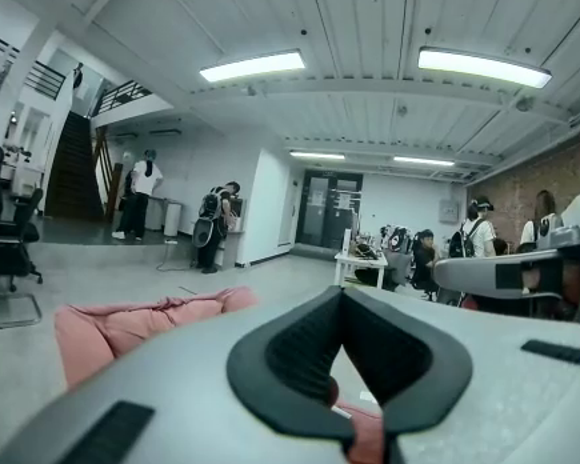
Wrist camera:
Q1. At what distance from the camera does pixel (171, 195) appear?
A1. 14.4 feet

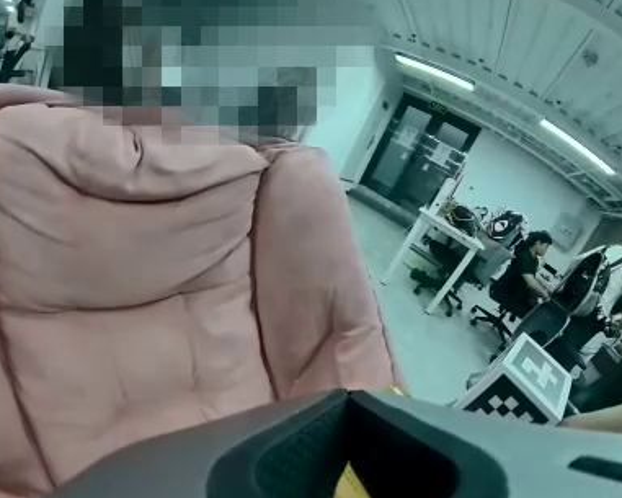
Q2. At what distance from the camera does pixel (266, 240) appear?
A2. 1.3 feet

